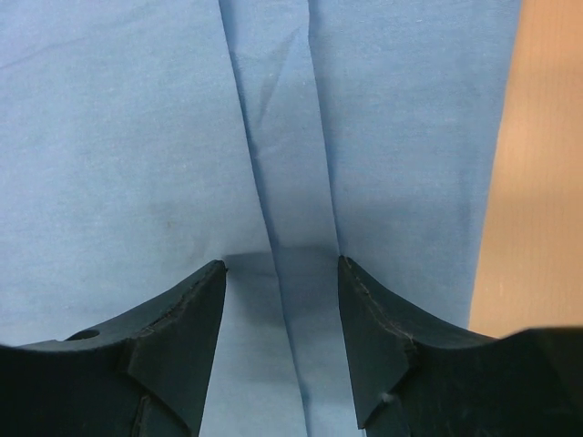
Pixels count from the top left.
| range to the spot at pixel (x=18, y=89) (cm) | 16.2 |
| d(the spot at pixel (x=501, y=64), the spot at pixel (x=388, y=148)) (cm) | 5.0 |
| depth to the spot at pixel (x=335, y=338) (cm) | 15.7 |
